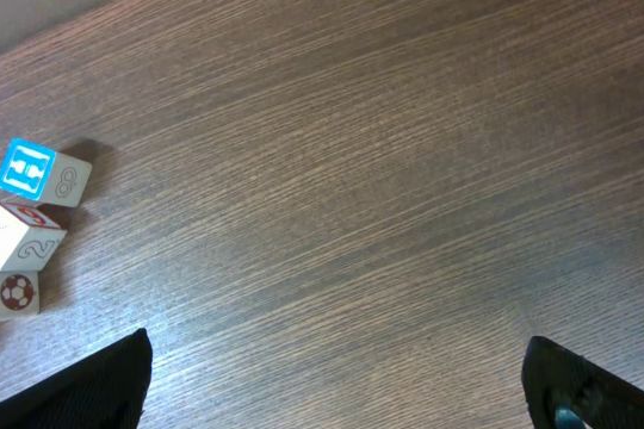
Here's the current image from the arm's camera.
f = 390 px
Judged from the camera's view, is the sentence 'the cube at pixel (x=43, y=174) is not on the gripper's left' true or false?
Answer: False.
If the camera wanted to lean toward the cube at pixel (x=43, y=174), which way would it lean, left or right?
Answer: Left.
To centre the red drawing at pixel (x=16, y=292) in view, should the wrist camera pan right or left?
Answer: Left.
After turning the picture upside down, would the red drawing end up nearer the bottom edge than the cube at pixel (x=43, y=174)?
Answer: No.
